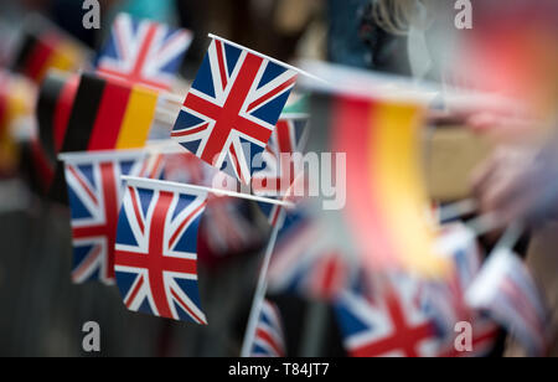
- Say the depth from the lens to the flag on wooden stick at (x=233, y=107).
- It's about 1.73 m away.
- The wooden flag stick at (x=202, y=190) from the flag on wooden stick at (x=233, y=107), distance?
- Looks like 0.14 m.
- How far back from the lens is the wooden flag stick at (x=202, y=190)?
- Looks like 1.76 m.
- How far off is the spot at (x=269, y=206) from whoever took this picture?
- It's roughly 1.81 m from the lens.
